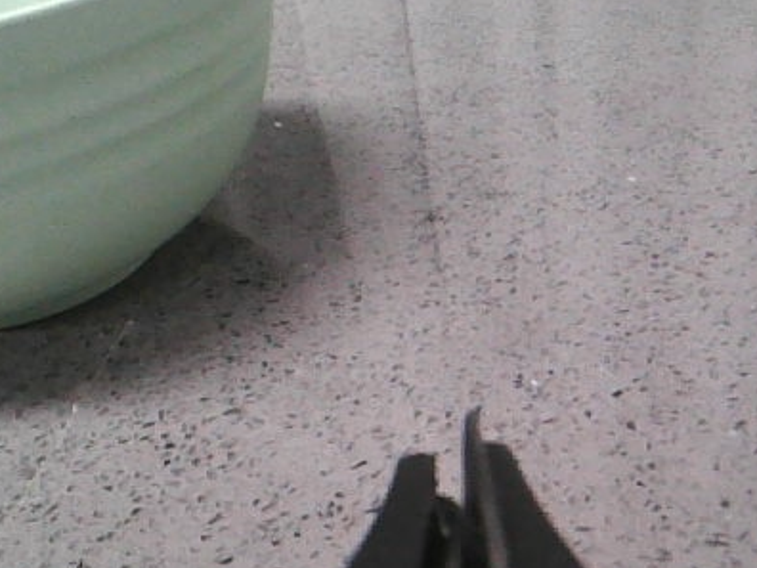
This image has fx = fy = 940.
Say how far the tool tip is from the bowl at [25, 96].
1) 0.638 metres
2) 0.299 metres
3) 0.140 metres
3) 0.140 metres

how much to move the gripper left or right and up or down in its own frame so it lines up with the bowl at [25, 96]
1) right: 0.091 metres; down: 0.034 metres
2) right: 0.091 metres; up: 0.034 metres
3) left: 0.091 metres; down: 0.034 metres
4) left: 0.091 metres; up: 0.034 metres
4) left: 0.091 metres; up: 0.034 metres

